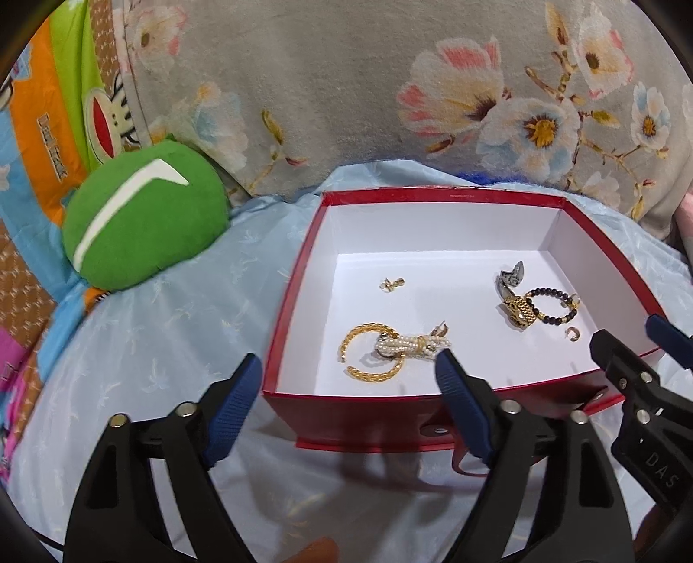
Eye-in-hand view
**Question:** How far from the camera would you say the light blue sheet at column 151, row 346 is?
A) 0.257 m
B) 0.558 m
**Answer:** A)

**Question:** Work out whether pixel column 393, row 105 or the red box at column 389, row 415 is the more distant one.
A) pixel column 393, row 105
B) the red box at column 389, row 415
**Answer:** A)

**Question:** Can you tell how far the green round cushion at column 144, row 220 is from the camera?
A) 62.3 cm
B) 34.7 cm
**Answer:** B)

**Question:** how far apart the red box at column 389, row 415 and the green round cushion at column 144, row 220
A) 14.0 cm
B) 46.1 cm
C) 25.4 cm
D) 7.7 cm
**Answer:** B)

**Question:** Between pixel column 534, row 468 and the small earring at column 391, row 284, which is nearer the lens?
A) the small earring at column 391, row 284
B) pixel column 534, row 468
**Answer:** B)

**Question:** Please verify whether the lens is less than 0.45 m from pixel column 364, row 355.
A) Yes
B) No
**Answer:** A)

